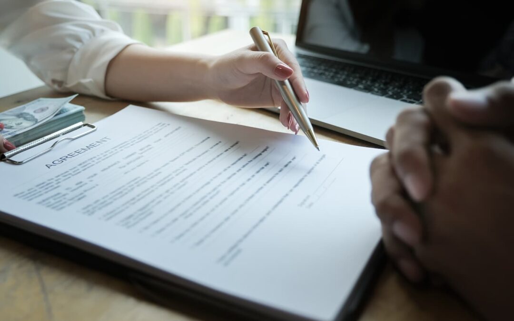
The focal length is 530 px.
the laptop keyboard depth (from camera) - 65 cm.
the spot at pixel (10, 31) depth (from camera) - 64 cm.
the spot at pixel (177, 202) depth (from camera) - 39 cm.
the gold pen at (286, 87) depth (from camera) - 49 cm.
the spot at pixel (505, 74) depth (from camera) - 60 cm.
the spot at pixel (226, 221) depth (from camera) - 37 cm.
